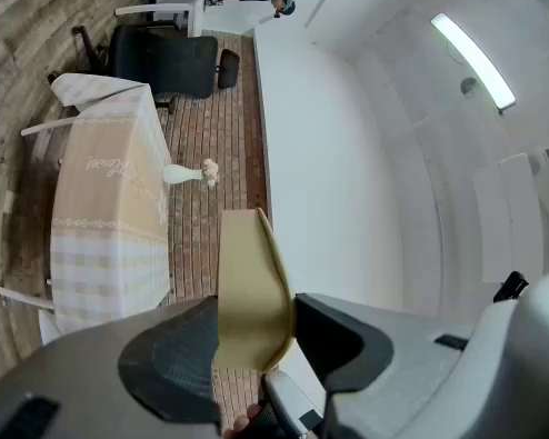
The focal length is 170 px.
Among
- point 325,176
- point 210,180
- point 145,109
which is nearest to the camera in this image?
point 145,109

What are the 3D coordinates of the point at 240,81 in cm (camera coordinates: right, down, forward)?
(-31.9, -144.3, 142.4)

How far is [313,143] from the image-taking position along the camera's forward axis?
1.457 meters

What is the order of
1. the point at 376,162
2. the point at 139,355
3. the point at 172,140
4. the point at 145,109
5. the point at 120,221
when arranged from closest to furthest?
the point at 139,355, the point at 120,221, the point at 145,109, the point at 172,140, the point at 376,162

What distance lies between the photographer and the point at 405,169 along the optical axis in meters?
1.801

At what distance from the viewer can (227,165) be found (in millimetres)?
1250

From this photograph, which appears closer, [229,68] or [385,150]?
[229,68]

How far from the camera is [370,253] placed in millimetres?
1571

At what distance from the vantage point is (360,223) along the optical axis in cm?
155.5

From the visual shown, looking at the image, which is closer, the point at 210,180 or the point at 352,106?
the point at 210,180

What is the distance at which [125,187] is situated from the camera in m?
0.347

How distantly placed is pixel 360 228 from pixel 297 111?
126.8cm

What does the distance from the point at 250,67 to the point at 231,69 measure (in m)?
0.557

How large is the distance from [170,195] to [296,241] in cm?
97.4

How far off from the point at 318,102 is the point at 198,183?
1.529 metres

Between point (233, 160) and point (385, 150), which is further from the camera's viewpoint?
point (385, 150)

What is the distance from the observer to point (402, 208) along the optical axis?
1.851 metres

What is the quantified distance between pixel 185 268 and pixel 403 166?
2569 mm

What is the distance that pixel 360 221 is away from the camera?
1.558 m

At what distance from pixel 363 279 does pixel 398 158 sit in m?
1.571

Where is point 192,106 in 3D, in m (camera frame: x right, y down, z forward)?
(-0.693, -1.001, 1.187)

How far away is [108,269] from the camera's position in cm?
29.2

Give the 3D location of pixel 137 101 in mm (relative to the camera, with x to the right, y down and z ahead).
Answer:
(-435, -387, 367)
